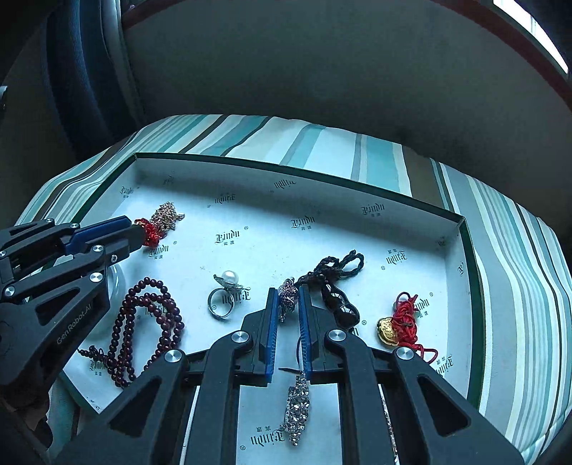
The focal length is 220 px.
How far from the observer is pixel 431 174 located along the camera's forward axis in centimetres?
25.3

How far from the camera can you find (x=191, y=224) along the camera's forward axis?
171 mm

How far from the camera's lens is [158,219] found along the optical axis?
0.165 meters

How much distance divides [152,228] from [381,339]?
0.183 meters

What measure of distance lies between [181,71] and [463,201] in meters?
0.772

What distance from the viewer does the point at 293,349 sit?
0.117 metres

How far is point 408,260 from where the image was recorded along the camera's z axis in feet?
0.499

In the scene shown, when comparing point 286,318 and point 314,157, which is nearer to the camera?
point 286,318

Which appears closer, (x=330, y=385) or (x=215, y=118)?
(x=330, y=385)

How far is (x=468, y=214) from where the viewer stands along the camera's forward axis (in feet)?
0.692

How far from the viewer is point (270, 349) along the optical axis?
75mm

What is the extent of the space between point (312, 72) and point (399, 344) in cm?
56.2

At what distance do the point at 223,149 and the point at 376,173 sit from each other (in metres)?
0.190

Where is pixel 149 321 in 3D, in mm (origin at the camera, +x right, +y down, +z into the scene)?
(-95, 57, 121)

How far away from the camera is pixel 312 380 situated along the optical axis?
0.217 ft

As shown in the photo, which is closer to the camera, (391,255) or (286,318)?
(286,318)

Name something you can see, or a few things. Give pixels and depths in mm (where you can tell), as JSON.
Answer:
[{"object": "rhinestone drop", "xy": [296, 404], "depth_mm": 90}, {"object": "purple rhinestone brooch", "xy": [289, 299], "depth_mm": 124}, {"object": "striped cloth", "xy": [507, 250]}, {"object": "black knotted cord pendant", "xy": [335, 283]}, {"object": "pearl ring", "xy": [224, 294]}]

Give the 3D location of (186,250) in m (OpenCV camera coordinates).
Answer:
(-0.079, 0.009, 0.156)
